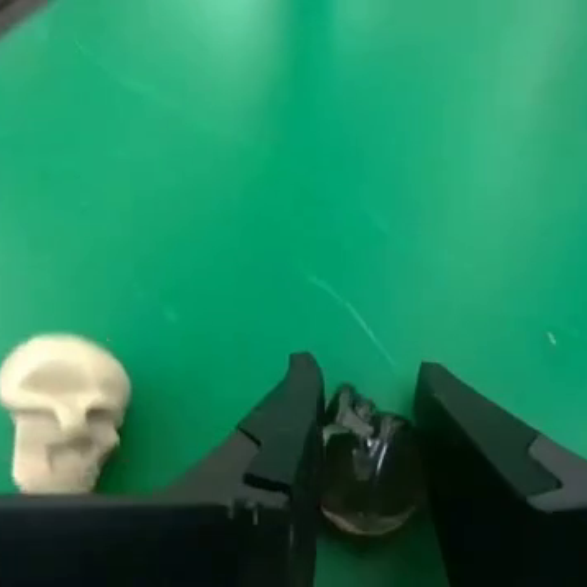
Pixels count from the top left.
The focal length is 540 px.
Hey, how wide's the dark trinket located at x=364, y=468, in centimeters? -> Probably around 1.6 centimeters.
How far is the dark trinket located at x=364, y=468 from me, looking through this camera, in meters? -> Approximately 0.087 meters.
